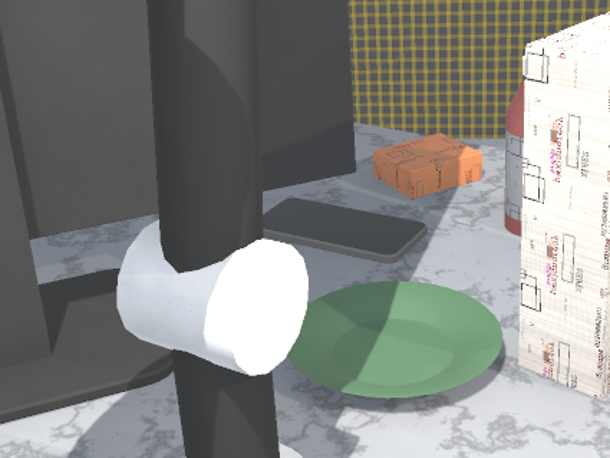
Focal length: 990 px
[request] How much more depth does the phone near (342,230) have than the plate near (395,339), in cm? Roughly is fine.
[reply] roughly 16 cm
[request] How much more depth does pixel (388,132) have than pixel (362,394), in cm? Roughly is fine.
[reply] roughly 47 cm
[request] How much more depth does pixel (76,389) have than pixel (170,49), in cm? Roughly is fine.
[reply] roughly 24 cm
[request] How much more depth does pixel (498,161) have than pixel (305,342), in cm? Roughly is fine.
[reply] roughly 31 cm
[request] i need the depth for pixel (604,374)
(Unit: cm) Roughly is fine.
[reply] roughly 63 cm
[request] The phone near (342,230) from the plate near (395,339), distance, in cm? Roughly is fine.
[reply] roughly 18 cm
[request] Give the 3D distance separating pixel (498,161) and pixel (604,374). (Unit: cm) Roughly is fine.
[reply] roughly 41 cm
